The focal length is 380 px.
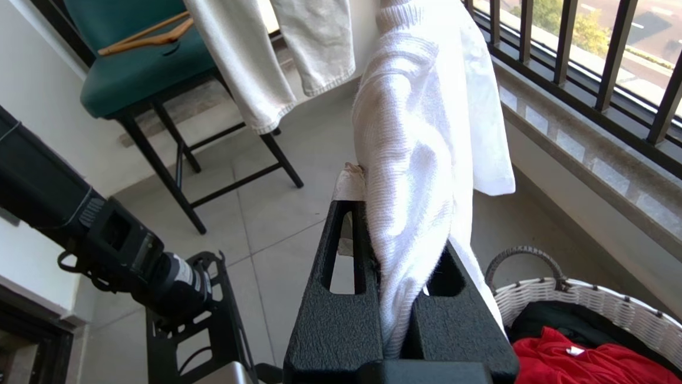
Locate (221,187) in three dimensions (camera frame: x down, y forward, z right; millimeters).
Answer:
(-18, 1629, -505)

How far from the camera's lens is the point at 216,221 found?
1.513 meters

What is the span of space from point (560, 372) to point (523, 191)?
0.749 metres

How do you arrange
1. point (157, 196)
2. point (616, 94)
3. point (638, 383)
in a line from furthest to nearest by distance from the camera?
point (157, 196) > point (616, 94) > point (638, 383)

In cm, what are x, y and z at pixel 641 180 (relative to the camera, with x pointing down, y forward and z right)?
(-2.3, 75.5, 60.5)

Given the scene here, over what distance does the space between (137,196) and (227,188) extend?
55.4 centimetres

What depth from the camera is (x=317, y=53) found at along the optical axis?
1.009 m

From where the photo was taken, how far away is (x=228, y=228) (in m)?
1.463

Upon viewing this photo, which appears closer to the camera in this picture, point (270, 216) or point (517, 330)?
point (517, 330)

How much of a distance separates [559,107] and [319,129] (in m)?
1.002

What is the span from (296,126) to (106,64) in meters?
0.830

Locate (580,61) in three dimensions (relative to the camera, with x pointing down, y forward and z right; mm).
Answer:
(-326, 939, 600)

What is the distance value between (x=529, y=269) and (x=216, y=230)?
1086 millimetres

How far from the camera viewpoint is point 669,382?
47.5 cm

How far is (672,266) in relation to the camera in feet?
2.371

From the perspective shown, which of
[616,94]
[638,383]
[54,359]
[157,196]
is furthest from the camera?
[157,196]

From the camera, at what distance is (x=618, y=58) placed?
798mm

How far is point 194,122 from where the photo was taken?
171.6 cm

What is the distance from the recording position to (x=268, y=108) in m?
0.976

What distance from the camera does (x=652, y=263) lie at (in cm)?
78.1

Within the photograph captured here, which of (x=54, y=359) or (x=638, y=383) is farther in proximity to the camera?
(x=54, y=359)

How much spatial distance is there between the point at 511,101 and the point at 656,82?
31.9 cm
